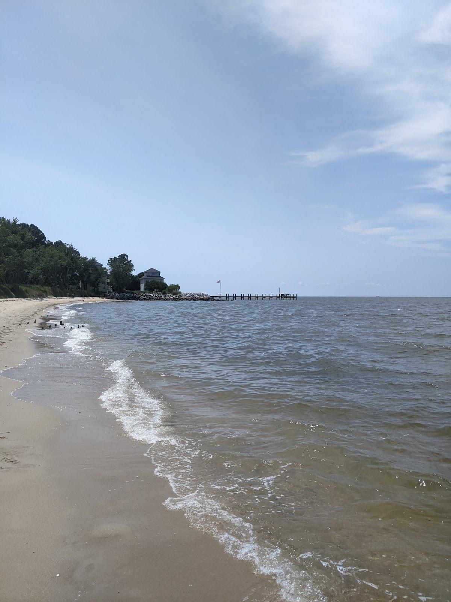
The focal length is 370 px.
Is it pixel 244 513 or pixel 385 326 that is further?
pixel 385 326

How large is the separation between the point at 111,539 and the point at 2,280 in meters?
64.4

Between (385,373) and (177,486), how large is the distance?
8874 millimetres

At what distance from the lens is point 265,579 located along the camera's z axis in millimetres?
2885

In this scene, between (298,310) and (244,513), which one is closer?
(244,513)

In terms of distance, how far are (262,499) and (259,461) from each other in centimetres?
99

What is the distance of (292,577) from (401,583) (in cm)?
89

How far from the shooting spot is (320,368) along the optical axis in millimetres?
11820

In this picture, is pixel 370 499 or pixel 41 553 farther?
pixel 370 499

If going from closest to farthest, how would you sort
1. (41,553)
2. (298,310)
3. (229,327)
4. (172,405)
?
1. (41,553)
2. (172,405)
3. (229,327)
4. (298,310)

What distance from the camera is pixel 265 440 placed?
5.96m

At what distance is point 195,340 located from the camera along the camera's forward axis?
19.0 m

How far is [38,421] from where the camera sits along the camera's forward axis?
20.2 ft

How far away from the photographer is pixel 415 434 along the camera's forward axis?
641cm

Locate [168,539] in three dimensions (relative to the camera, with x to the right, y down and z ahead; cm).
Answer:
(-52, 215, 331)

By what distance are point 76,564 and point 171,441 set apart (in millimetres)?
2887

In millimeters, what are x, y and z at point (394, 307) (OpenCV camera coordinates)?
(33205, 1290, 72000)

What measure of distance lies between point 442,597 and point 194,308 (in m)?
64.3

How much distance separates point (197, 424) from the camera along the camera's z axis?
659cm

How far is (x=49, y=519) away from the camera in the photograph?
11.5ft

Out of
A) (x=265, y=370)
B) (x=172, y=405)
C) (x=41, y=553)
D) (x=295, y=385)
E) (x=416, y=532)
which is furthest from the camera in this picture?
(x=265, y=370)

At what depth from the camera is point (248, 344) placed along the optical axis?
17469 millimetres

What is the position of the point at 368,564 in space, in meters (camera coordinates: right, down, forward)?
(1.23, 2.26, 3.16)
